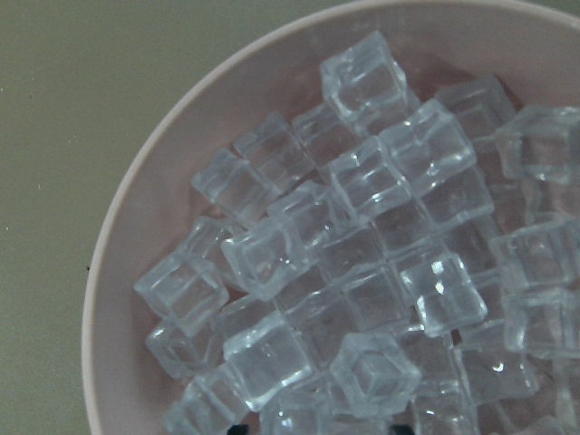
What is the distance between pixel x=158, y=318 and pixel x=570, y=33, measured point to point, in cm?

16.2

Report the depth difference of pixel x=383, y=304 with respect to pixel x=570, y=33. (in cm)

4.0

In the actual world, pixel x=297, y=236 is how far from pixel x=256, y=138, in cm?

4.3

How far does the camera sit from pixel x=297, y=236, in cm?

16.1

